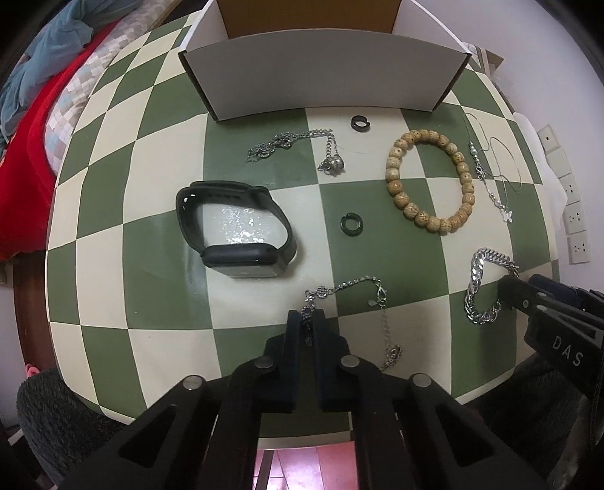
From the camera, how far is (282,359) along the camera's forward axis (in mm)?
83

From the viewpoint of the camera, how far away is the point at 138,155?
14.5cm

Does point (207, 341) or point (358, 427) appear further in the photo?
point (207, 341)

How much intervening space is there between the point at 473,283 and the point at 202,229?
185 millimetres

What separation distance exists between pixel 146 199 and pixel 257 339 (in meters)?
0.128

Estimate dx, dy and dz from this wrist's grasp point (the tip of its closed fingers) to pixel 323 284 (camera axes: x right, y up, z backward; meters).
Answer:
(0.012, 0.018, -0.001)

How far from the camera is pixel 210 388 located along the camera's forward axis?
0.068 metres

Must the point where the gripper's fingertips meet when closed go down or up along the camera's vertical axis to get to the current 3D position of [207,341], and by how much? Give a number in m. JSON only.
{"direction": "down", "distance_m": 0.018}

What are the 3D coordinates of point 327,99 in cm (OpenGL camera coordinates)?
(1.7, 11.2, -13.8)

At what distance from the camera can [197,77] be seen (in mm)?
97

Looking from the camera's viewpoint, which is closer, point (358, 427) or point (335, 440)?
point (358, 427)

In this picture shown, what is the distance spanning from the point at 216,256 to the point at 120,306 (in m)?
0.109

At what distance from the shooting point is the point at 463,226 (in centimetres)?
13.4

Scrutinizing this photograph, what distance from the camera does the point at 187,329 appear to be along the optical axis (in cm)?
12.9

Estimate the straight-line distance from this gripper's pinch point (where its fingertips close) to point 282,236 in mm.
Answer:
48

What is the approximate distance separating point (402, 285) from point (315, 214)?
6.8cm

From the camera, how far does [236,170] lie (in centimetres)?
14.0

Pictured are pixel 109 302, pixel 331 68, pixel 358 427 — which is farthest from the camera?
pixel 109 302

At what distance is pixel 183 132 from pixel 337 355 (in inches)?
7.31

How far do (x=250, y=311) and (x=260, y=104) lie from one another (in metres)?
0.139

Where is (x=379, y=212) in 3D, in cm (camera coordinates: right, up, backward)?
(4.7, 2.7, -13.6)

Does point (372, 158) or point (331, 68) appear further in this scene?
point (372, 158)

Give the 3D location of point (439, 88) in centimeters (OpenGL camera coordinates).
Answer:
(10.0, 12.4, -11.5)

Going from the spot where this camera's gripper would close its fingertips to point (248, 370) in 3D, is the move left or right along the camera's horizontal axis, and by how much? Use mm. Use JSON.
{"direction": "left", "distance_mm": 19}

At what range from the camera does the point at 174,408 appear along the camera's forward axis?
53 millimetres

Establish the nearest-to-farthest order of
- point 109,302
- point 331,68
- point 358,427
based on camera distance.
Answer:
point 358,427 < point 331,68 < point 109,302

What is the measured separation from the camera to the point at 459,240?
0.436 ft
